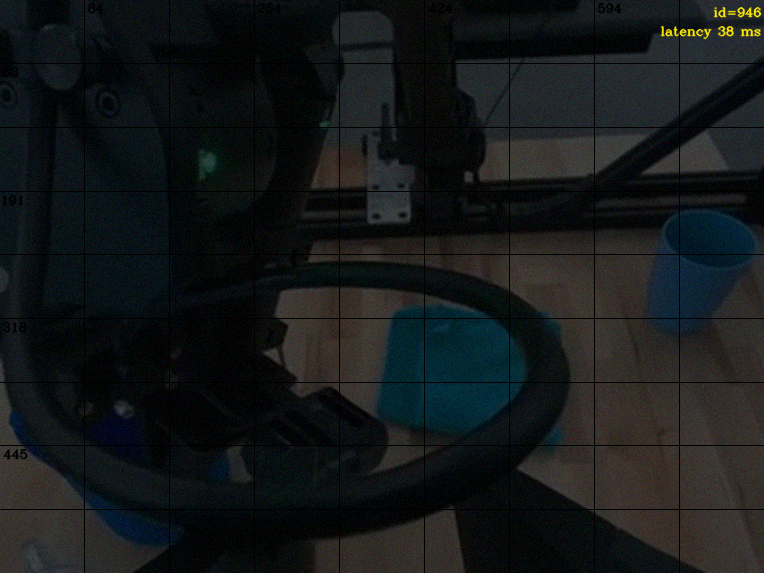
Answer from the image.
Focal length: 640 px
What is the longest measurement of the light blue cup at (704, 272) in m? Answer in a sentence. Lengthwise, the light blue cup at (704, 272) comes in at around 0.119 metres.
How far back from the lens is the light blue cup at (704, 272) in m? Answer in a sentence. The camera is separated from the light blue cup at (704, 272) by 0.552 metres.
